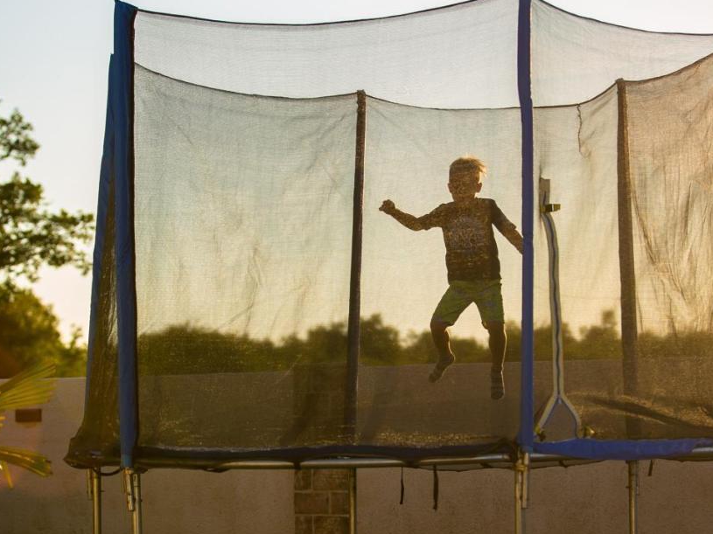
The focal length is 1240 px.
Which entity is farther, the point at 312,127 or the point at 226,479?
the point at 226,479

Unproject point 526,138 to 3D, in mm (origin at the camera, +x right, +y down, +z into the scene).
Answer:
(677, -513, 4945)

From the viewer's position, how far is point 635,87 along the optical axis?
5.62 m

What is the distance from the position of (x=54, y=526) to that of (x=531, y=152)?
18.3ft

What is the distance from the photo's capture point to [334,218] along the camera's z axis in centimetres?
560

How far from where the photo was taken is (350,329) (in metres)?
5.48

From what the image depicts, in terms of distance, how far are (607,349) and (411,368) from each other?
0.85m

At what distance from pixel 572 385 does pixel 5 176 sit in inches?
930

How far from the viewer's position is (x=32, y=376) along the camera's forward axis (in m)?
7.48

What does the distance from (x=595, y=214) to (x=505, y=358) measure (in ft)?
2.55

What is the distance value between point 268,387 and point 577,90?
1.88 m

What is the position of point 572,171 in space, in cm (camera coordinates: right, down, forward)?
(93, -41, 534)

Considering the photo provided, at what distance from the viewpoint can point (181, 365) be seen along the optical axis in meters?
5.48

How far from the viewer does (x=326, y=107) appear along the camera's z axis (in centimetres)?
571

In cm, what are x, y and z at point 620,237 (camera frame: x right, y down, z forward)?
(118, -13, 550)

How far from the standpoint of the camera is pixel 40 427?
30.5 feet

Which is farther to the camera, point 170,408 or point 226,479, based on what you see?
point 226,479

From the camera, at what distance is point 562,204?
17.3 feet

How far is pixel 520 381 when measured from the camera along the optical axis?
497 centimetres

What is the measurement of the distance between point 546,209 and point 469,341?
2.13ft
